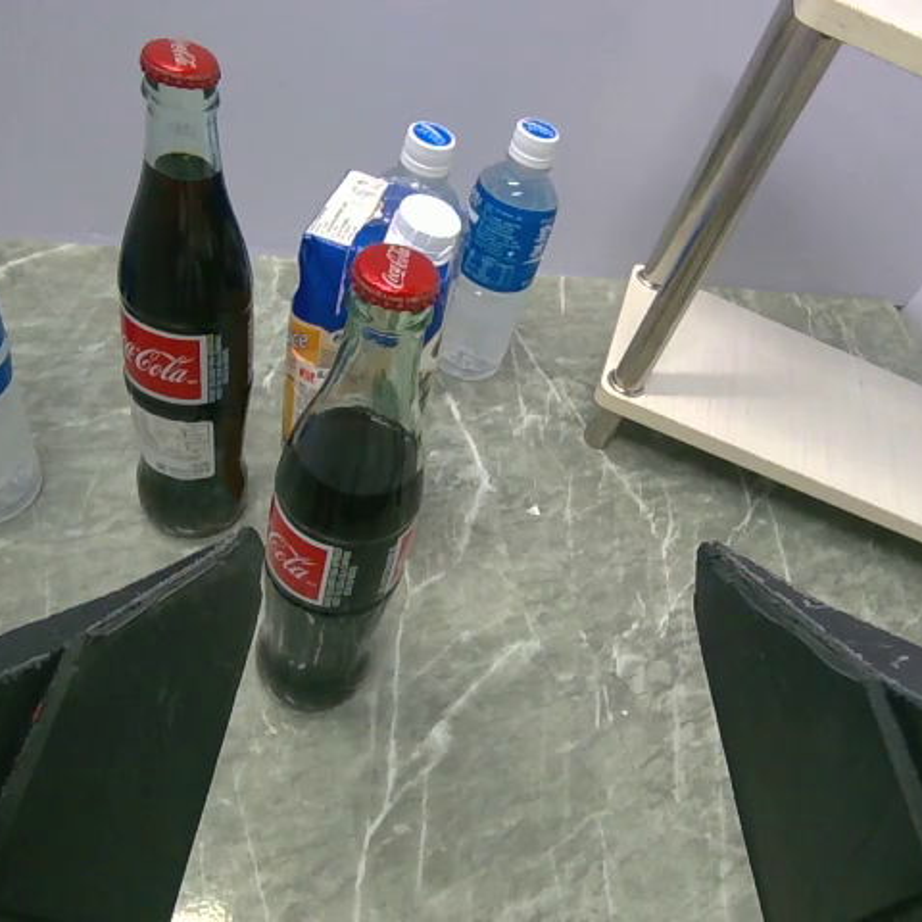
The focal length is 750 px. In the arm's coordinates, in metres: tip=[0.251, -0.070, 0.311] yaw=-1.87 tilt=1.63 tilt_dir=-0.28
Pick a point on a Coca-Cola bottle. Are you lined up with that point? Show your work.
Coca-Cola bottle: pixel (187, 277)
Spot straight below the gripper: (317, 906)
Error right in the image ≈ -0.113 m
Error up in the image ≈ 0.194 m
Image right, in the arm's axes = (cos(yaw), sin(yaw)) = (cos(-1.87), sin(-1.87)) = (-0.295, -0.956)
Image up, in the arm's axes = (-sin(yaw), cos(yaw)) = (0.956, -0.295)
Move = error right × image right + error up × image up = -0.113 × (-0.295, -0.956) + 0.194 × (0.956, -0.295) = (0.219, 0.051) m
Goal = tip + move = (0.251, -0.070) + (0.219, 0.051) = (0.470, -0.019) m
Distance to move = √(0.219² + 0.051²) = 0.225 m
Lined up (within 0.02 m)? 0.225 ≥ 0.02, so no
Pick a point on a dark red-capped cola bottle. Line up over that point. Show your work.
Dark red-capped cola bottle: pixel (348, 481)
Spot straight below the gripper: (317, 906)
Error right in the image ≈ -0.027 m, ignoring height (the point only appears right of the landing spot because of the viewpoint)
Error up in the image ≈ 0.095 m
Image right, in the arm's axes = (cos(yaw), sin(yaw)) = (cos(-1.87), sin(-1.87)) = (-0.295, -0.956)
Image up, in the arm's axes = (-sin(yaw), cos(yaw)) = (0.956, -0.295)
Move = error right × image right + error up × image up = -0.027 × (-0.295, -0.956) + 0.095 × (0.956, -0.295) = (0.099, -0.002) m
Goal = tip + move = (0.251, -0.070) + (0.099, -0.002) = (0.350, -0.072) m
Distance to move = √(0.099² + (-0.002)²) = 0.099 m
Lined up to begin with (within 0.02 m)? 0.099 ≥ 0.02, so no
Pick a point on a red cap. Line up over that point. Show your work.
Red cap: pixel (173, 62)
Spot straight below the gripper: (317, 906)
Error right in the image ≈ -0.121 m
Error up in the image ≈ 0.206 m
Image right, in the arm's axes = (cos(yaw), sin(yaw)) = (cos(-1.87), sin(-1.87)) = (-0.295, -0.956)
Image up, in the arm's axes = (-sin(yaw), cos(yaw)) = (0.956, -0.295)
Move = error right × image right + error up × image up = -0.121 × (-0.295, -0.956) + 0.206 × (0.956, -0.295) = (0.233, 0.055) m
Goal = tip + move = (0.251, -0.070) + (0.233, 0.055) = (0.484, -0.015) m
Distance to move = √(0.233² + 0.055²) = 0.239 m
Lined up to begin with (within 0.02 m)? 0.239 ≥ 0.02, so no
